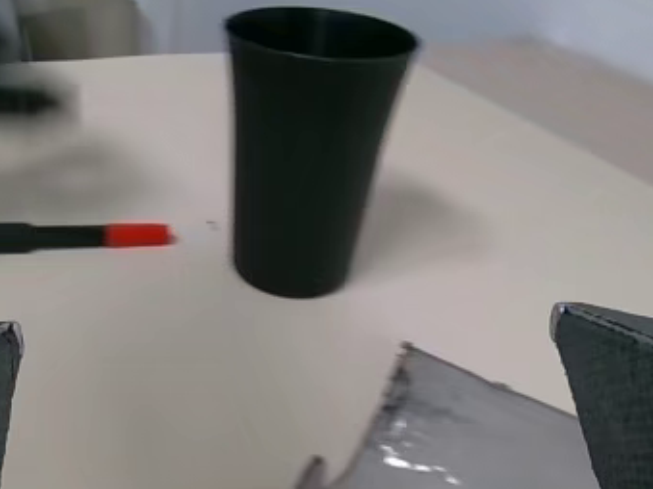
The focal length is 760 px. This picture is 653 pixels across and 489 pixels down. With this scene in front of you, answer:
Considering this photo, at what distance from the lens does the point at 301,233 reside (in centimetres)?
33.3

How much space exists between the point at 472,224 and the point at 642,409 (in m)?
0.35

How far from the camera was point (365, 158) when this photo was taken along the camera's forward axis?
33.1 centimetres

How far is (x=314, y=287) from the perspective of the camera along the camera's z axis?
350 mm

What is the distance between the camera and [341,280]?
0.36m

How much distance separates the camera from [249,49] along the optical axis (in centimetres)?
28.8

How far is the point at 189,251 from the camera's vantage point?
0.38m

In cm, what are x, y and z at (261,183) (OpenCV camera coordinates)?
(-2.8, -2.5, 32.2)

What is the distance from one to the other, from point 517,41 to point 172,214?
54.1cm

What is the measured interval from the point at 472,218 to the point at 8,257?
25.0 centimetres

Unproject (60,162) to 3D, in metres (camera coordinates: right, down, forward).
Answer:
(-0.155, -0.048, 0.432)

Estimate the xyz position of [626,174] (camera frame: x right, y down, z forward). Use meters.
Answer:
(0.194, -0.045, 0.534)

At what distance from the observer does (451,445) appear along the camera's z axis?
262 mm

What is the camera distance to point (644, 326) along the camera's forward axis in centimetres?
9.1

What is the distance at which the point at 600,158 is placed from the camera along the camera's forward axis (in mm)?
555
